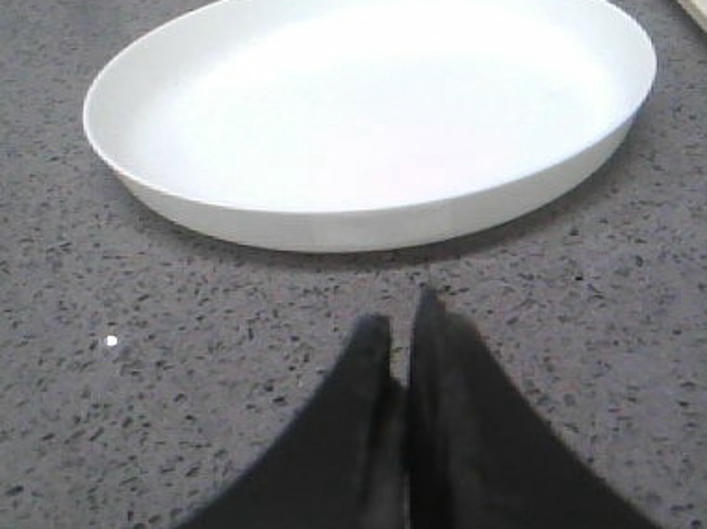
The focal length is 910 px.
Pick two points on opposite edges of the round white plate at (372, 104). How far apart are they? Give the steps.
True span: about 16.9 cm
Edge pixels: (88, 139), (651, 82)
Span in pixels = sqrt((651 - 88)^2 + (139 - 82)^2) = 566 px
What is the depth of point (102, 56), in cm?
38.5
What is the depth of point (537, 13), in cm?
35.3
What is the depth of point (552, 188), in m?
0.244
